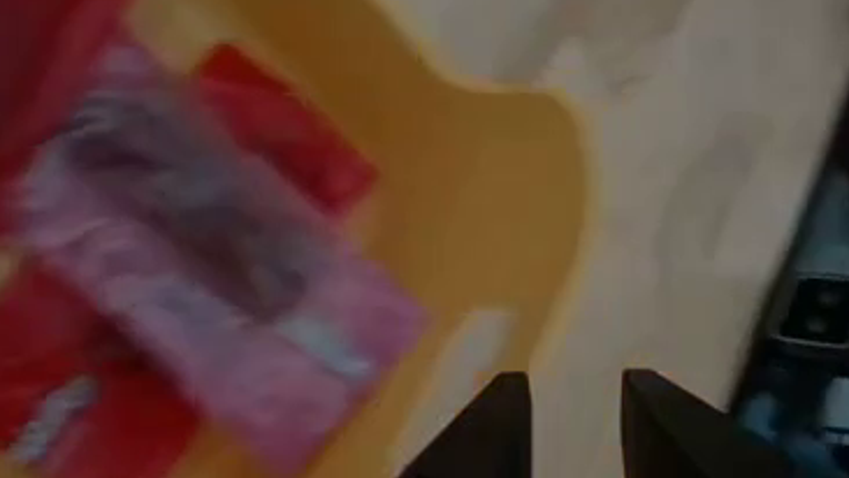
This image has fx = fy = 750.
comparing the red candy packet @ (40, 384) and the pink packet @ (196, 247), the one that's actually smaller is the red candy packet.
If the pink packet @ (196, 247) were picked up and set down at the red candy packet @ (40, 384), it would have traveled across the image to the left.
Considering only the image's vertical axis, the way the red candy packet @ (40, 384) lies from the pink packet @ (196, 247) is down.
